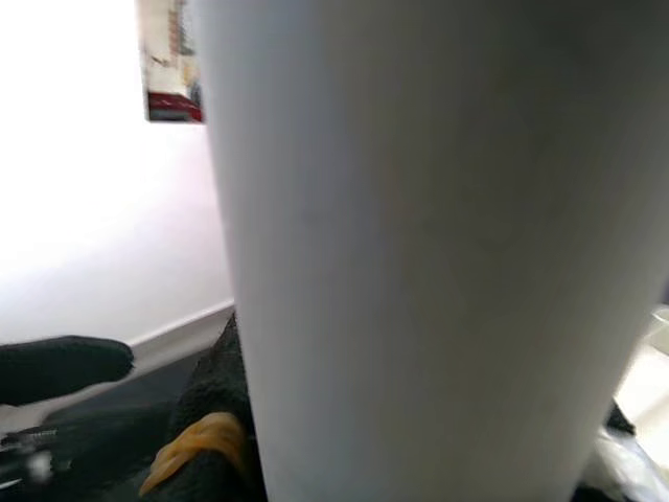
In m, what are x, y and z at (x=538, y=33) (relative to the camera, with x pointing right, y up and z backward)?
(0.017, 0.018, -0.036)

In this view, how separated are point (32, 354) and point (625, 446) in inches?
8.23

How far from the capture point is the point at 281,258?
50mm

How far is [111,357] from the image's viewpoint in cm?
19.8

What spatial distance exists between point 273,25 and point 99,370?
0.205 meters

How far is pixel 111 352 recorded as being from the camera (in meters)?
0.199

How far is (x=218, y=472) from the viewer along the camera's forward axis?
0.199ft

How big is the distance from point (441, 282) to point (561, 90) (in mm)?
22

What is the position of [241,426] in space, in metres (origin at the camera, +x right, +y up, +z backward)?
(-0.016, -0.029, -0.067)

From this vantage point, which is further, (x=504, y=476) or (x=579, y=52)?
(x=504, y=476)

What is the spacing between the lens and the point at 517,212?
4.2cm

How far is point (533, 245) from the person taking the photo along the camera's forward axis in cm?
4.4

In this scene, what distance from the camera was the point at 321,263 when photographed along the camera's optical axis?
0.156 ft

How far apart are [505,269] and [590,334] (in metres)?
0.017

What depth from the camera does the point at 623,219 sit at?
0.045 m

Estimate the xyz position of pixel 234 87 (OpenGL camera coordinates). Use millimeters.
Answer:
(-12, 18, -46)

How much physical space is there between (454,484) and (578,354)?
0.025 m

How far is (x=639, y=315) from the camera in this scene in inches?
2.11
